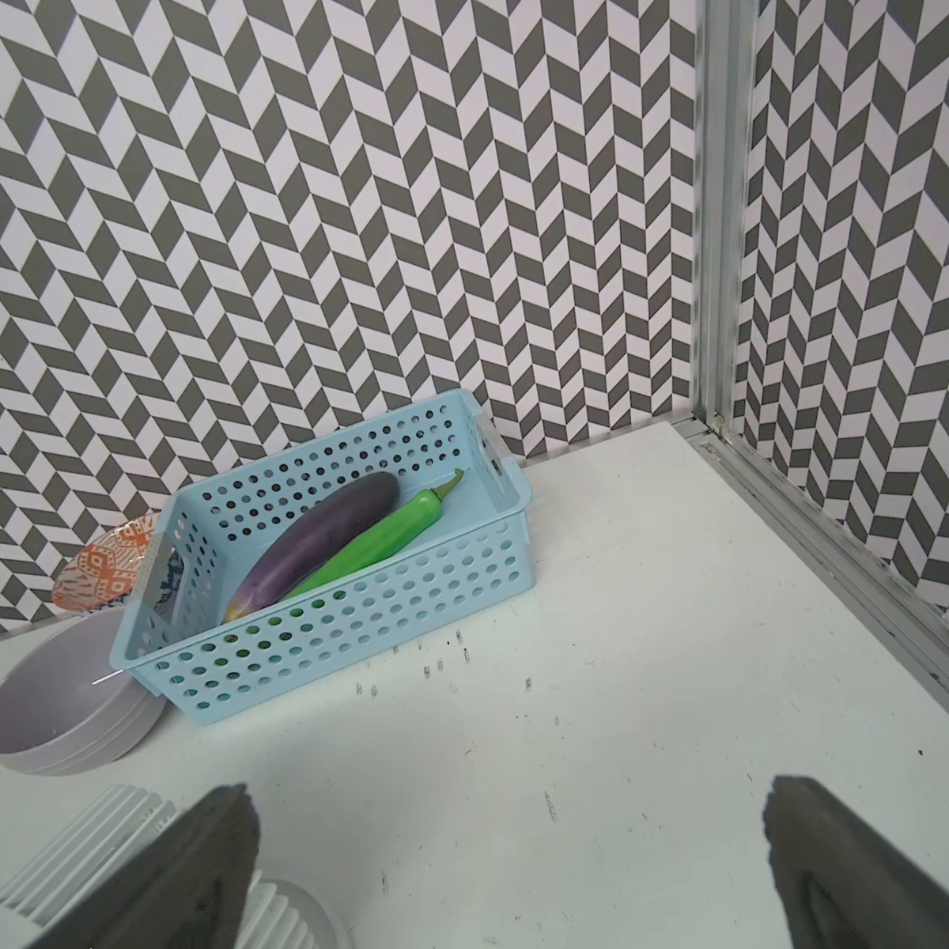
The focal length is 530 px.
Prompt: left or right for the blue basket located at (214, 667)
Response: left

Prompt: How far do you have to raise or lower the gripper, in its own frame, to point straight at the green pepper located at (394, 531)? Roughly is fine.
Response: down by 0.15 metres

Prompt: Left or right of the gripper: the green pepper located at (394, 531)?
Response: left

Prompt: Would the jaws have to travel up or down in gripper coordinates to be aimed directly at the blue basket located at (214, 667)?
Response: down

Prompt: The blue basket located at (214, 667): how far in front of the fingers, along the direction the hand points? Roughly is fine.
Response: 0.21 metres

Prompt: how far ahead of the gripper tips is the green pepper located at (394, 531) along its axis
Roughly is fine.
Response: 0.34 metres

